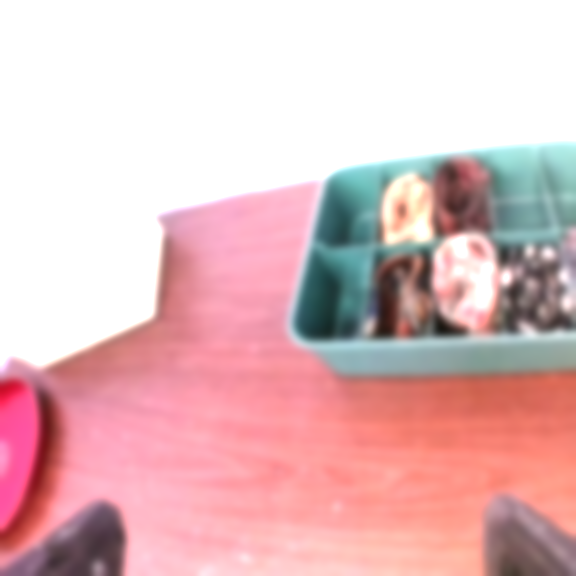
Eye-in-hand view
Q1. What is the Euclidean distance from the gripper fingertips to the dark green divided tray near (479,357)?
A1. 27.7 centimeters

